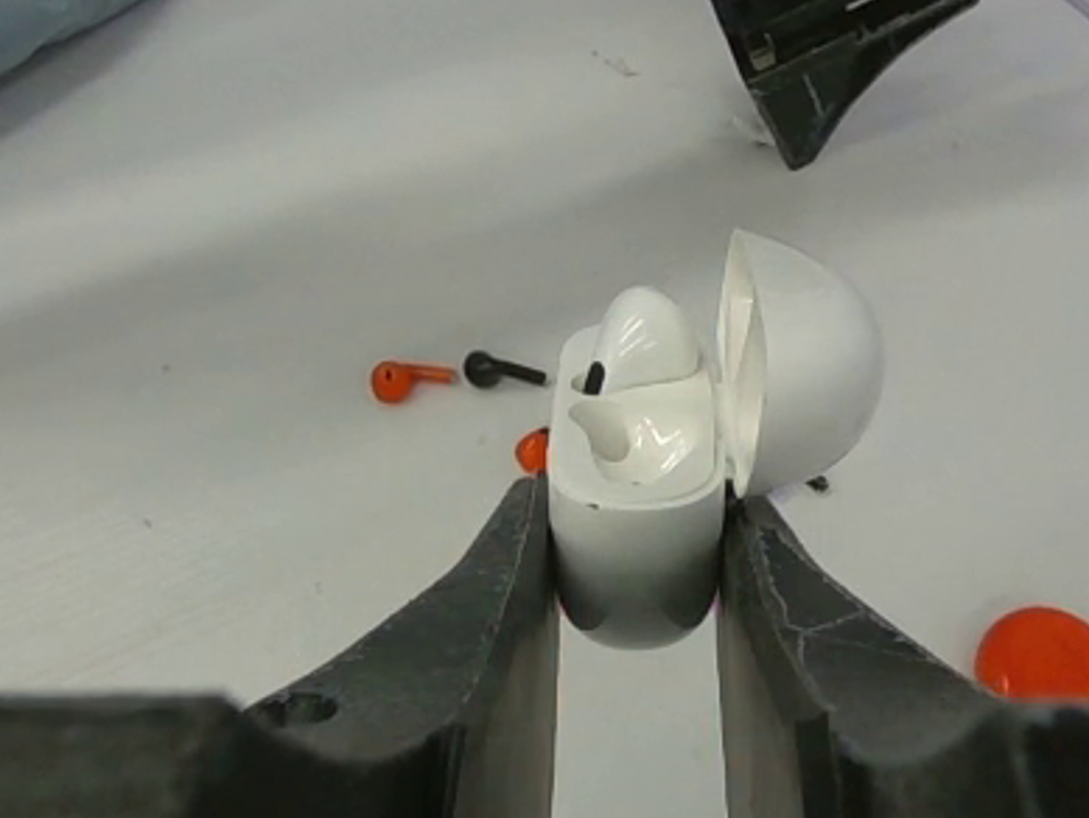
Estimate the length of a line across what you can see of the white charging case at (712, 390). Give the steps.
Physical span ≈ 4.7 cm
Edge pixels: (558, 568), (821, 266)
Span in pixels = √((821 - 558)² + (568 - 266)²) = 400 px
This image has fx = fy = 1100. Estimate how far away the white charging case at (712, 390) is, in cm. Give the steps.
Depth = focal length × physical span / span in pixels = 1100 × 4.7 / 400 = 12.9 cm
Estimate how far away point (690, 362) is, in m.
0.139
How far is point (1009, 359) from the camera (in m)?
0.467
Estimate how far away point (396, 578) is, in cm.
38.3
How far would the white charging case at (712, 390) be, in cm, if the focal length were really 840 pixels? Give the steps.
Depth = focal length × physical span / span in pixels = 840 × 4.7 / 400 = 9.9 cm
